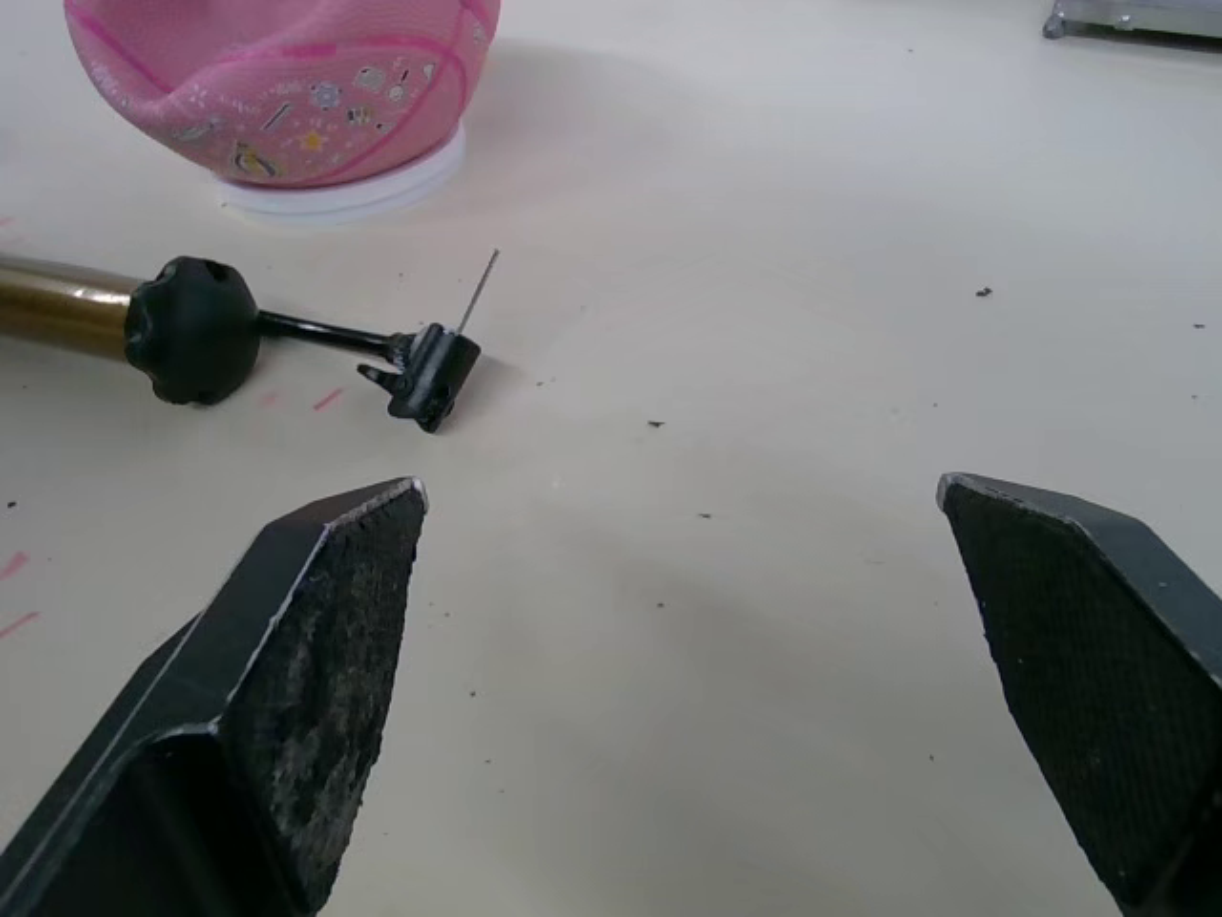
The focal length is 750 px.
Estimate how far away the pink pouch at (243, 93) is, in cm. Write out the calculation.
Physical size ≈ 13.5 cm
Edges: (102, 93), (470, 93)
Size in pixels = 470 - 102 = 368 px
Distance from the camera = focal length * physical size / size in pixels = 750 * 13.5 / 368 = 27.5 cm
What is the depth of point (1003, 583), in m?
0.09
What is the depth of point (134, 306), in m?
0.22
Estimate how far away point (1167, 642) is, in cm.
6.2
